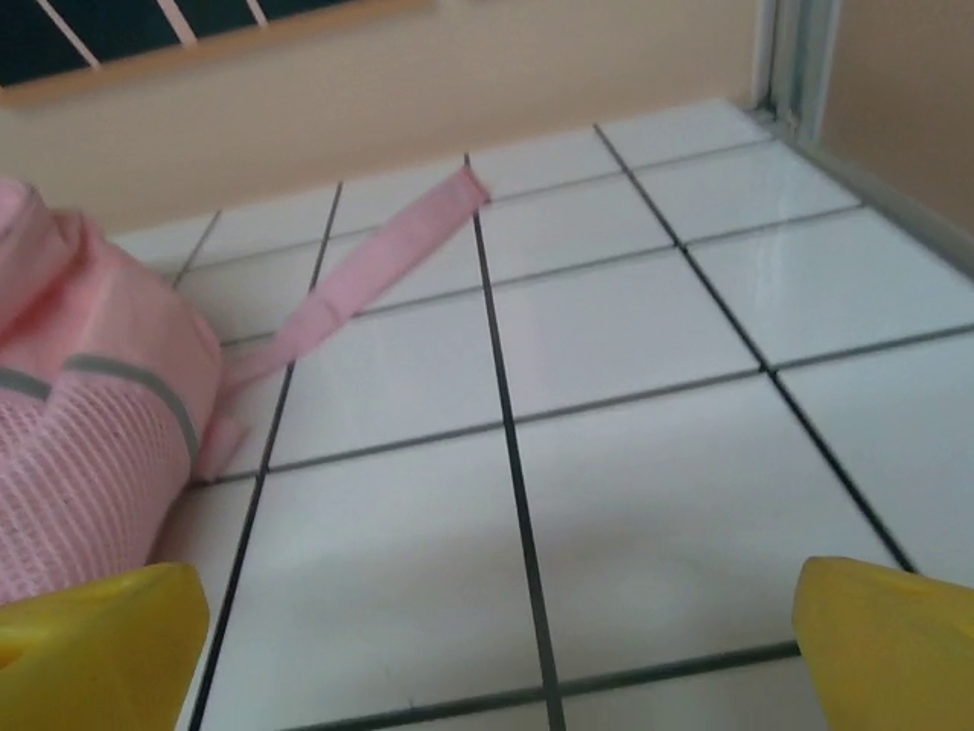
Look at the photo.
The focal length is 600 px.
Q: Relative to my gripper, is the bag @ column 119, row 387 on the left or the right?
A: Left.
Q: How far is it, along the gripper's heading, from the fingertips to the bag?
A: About 11cm.
